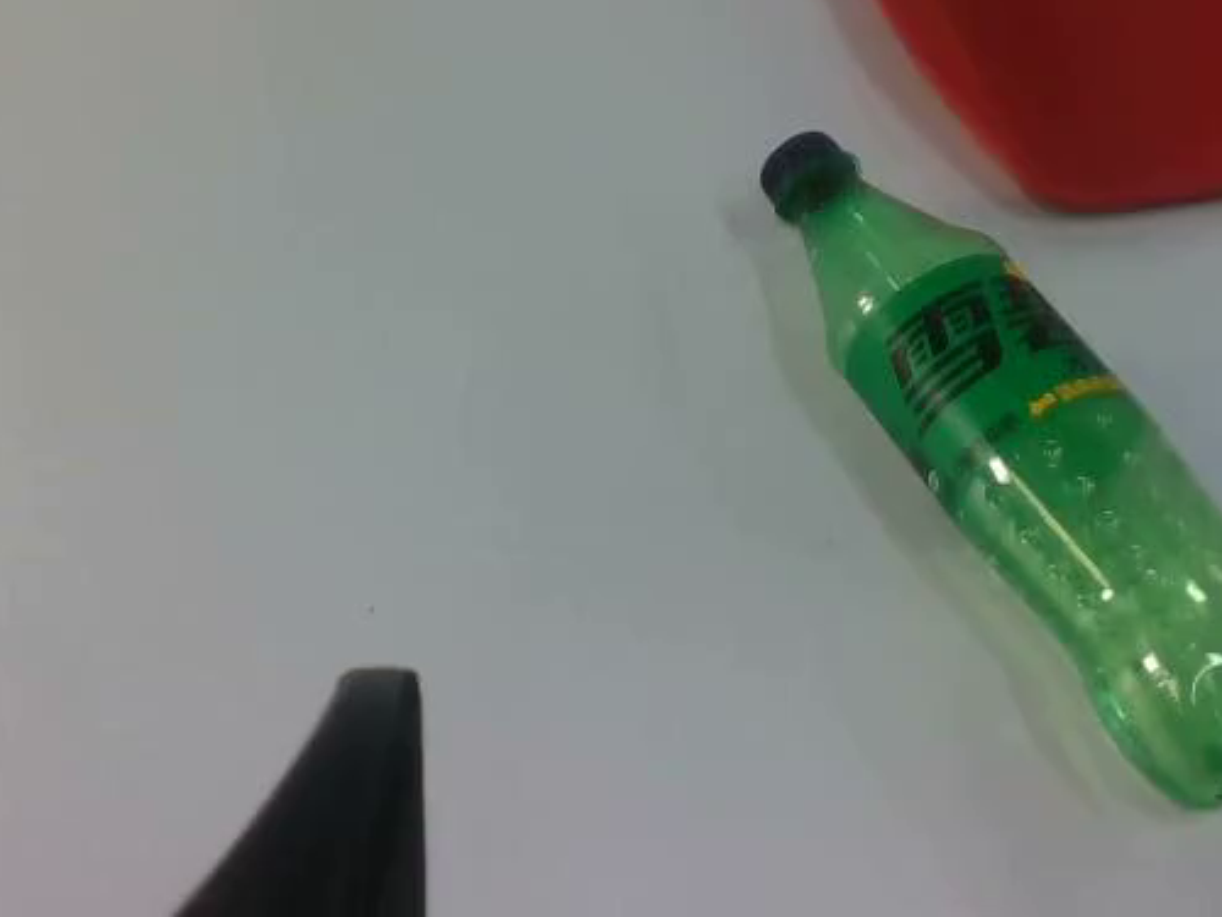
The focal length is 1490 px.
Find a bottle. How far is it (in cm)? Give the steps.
Location: (1020, 429)
Edges: (948, 514), (1120, 385)
Span in pixels = √((1120 - 948)² + (514 - 385)²) = 215 px
Physical span ≈ 5.8 cm
Depth = focal length × physical span / span in pixels = 1490 × 5.8 / 215 = 40.2 cm
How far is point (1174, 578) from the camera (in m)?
0.39
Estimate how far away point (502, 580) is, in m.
0.46
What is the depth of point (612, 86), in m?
0.60
